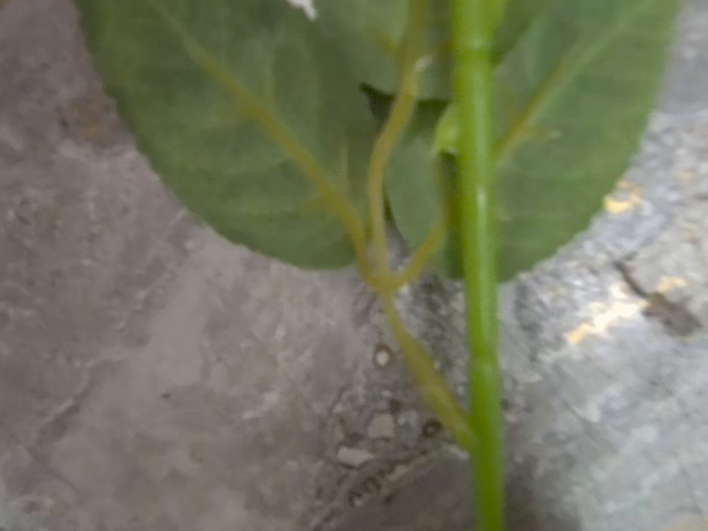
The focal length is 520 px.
Estimate the distance between the camera and pixel <467, 248>. Answer: Around 7.3 cm.
distance from camera to pixel <649, 226>? Answer: 7.6 cm, roughly.
For this image, determine the depth of pixel <419, 411>. Answer: 8.8 cm, roughly.
